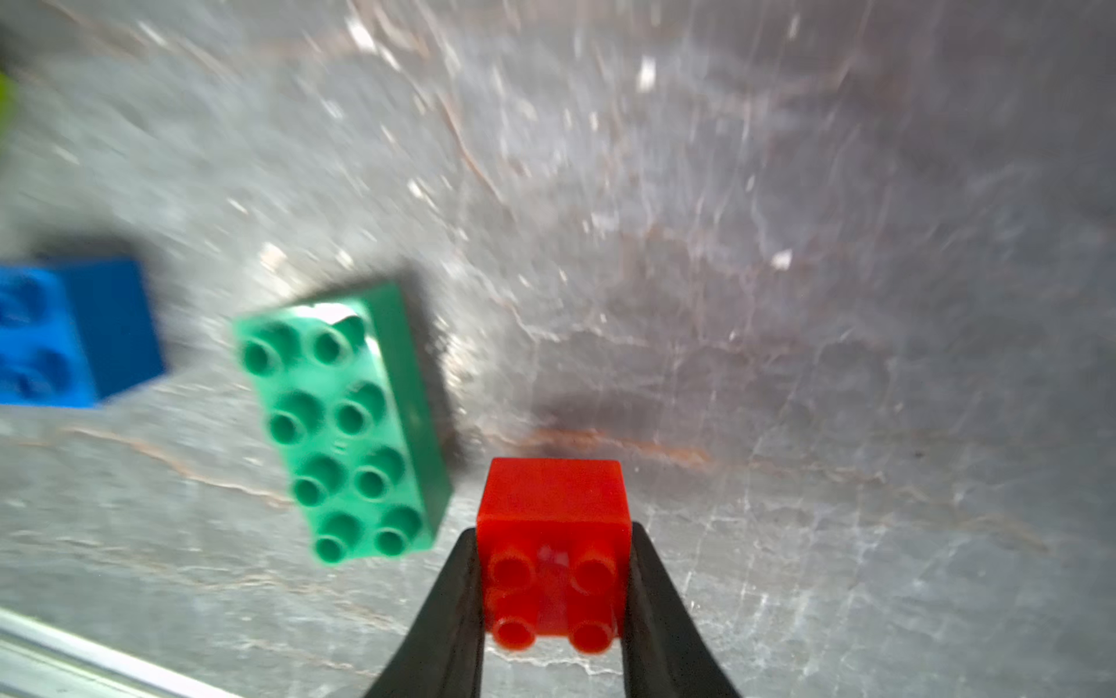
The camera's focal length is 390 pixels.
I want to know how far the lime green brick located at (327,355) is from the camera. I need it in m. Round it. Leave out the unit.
0.09
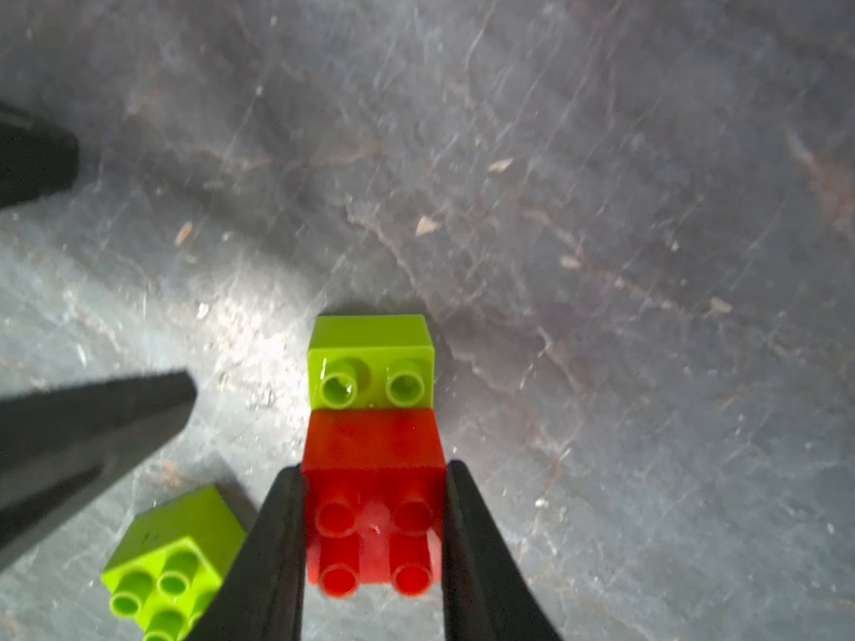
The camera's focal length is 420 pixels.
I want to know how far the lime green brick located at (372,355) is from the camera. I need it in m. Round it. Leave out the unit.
0.10
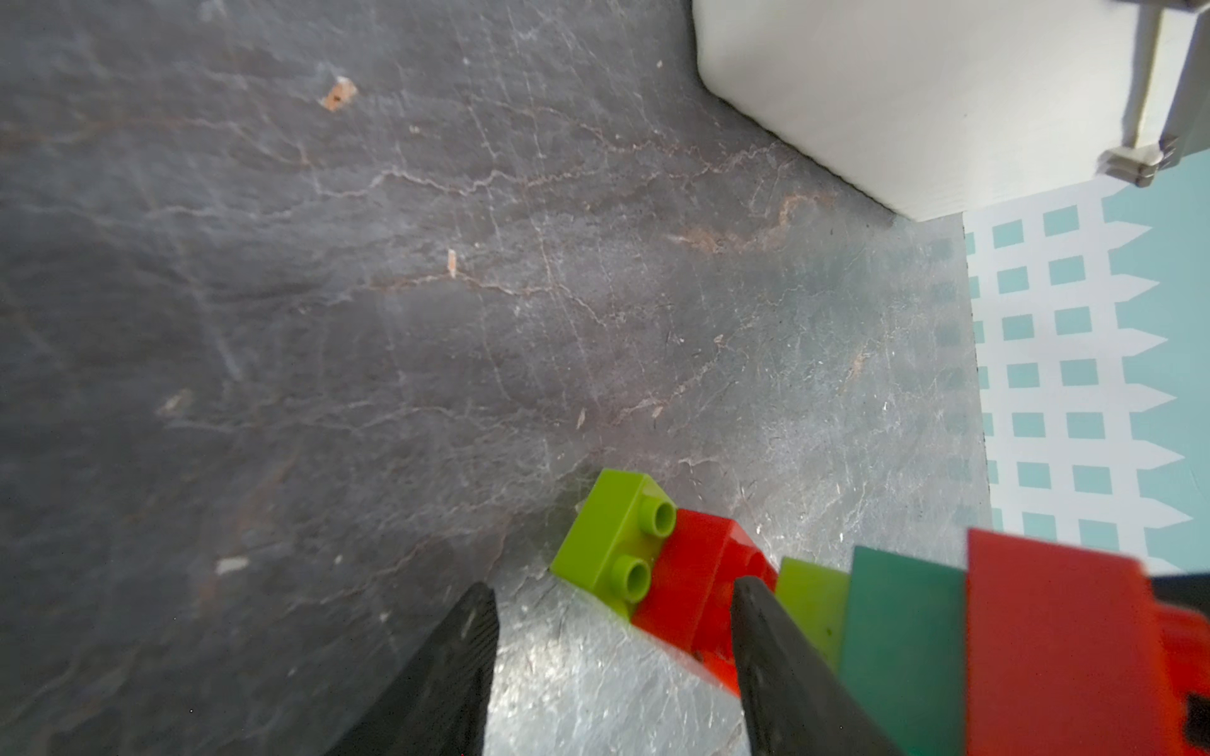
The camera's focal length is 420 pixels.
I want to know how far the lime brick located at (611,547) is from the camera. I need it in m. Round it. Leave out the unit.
0.11
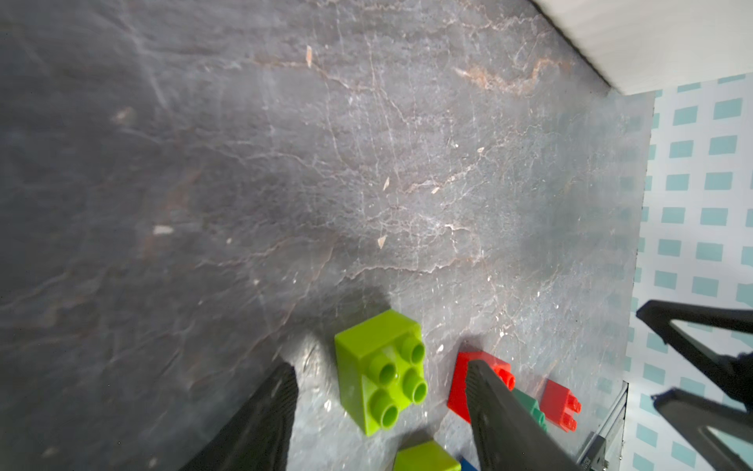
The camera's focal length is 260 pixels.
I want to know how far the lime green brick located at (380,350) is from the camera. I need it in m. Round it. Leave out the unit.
0.10
